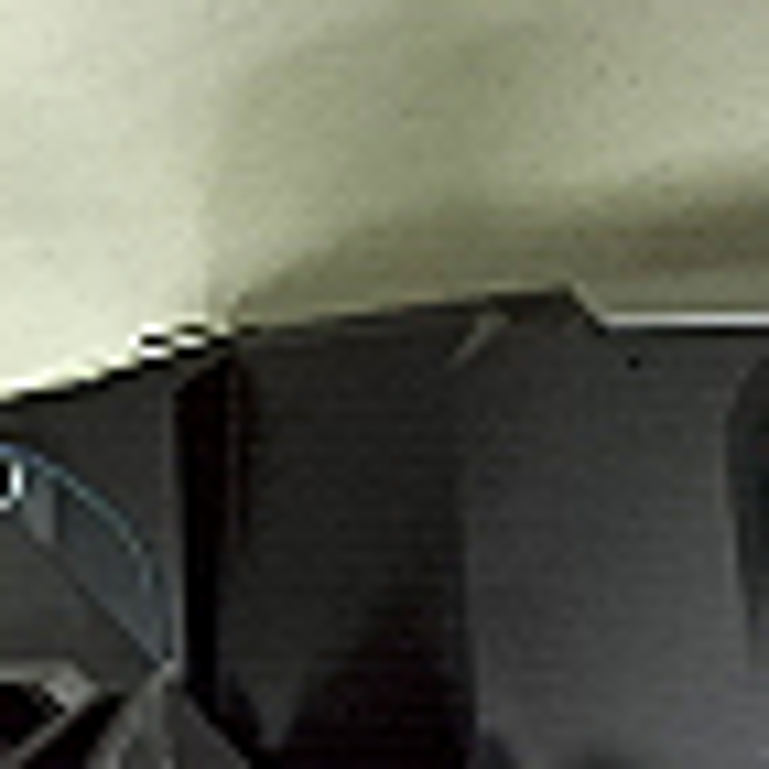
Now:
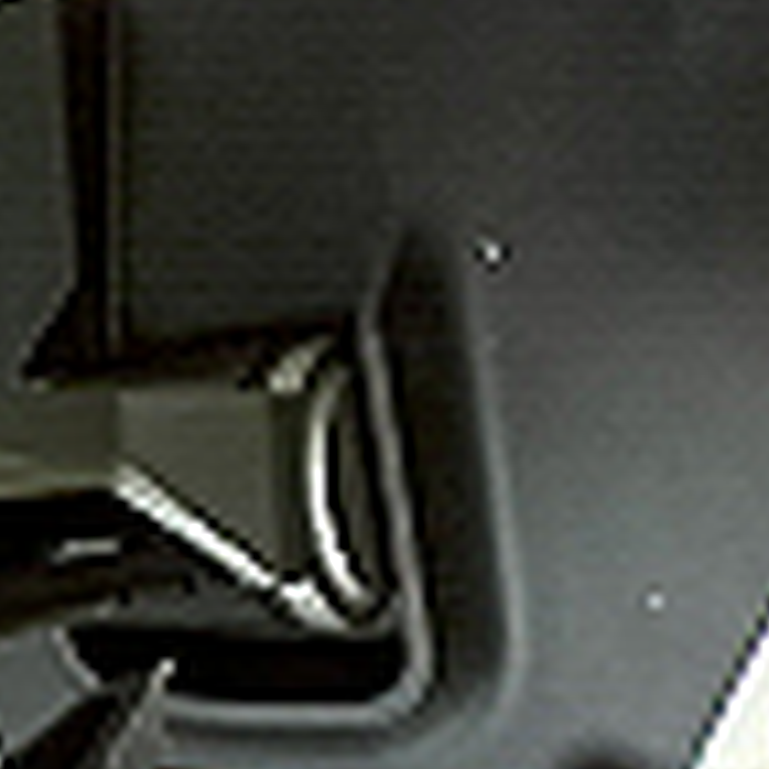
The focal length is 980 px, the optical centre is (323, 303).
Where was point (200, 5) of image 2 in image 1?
[311, 407]
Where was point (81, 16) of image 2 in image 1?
[198, 405]
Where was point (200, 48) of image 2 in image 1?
[308, 453]
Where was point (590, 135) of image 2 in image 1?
[681, 730]
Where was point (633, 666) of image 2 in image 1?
out of view
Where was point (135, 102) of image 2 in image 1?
[247, 491]
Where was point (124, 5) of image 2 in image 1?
[241, 386]
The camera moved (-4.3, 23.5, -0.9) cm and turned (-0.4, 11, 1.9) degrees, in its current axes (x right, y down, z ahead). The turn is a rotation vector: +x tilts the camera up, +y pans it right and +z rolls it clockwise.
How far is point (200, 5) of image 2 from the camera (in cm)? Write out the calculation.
Match in image 1: (311, 407)
Lens distortion: small
Without the rotation = (311, 407) rotated by (0.4, -11, -1.9) degrees = (124, 406)
Disparity in y = 406 - 5 = 401 px
Pixels from centre = 406 - 303 = 103 px
Depth = (focal length * move down - pixels from centre * move ahead) / disparity = (980 * 23.5 - 103 * (-0.9)) / 401 = (23030 - (-92.7)) / 401 = 23122.7 / 401 = 57.7 cm
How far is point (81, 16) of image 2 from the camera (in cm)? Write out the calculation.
Match in image 1: (198, 405)
Lens distortion: small
Without the rotation = (198, 405) rotated by (0.4, -11, -1.9) degrees = (3, 410)
Disparity in y = 410 - 16 = 394 px
Pixels from centre = 410 - 303 = 107 px
Depth = (focal length * move down - pixels from centre * move ahead) / disparity = (980 * 23.5 - 107 * (-0.9)) / 394 = (23030 - (-96.3)) / 394 = 23126.3 / 394 = 58.7 cm
